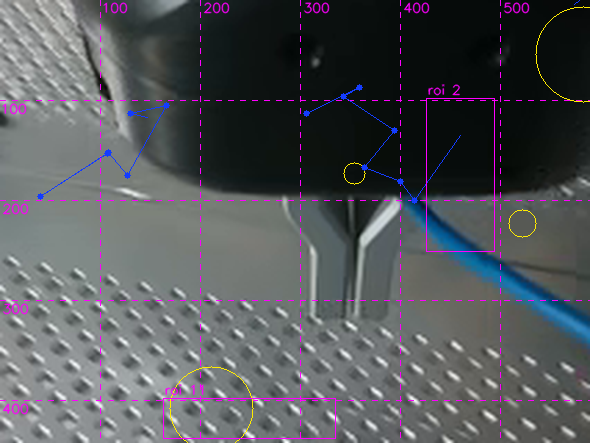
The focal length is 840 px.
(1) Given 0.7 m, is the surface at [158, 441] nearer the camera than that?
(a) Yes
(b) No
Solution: (a) Yes
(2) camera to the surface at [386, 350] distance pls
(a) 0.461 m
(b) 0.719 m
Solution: (a) 0.461 m
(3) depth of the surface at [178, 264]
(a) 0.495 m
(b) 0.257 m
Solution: (a) 0.495 m
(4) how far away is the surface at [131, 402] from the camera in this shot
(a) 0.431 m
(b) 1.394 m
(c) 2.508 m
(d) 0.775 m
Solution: (a) 0.431 m
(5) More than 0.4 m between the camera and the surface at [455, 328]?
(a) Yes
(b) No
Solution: (a) Yes
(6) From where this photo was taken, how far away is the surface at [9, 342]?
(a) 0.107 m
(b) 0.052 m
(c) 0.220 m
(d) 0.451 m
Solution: (d) 0.451 m
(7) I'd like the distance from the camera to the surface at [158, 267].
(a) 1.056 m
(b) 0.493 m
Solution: (b) 0.493 m
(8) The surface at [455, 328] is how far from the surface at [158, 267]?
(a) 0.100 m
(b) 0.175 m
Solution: (b) 0.175 m
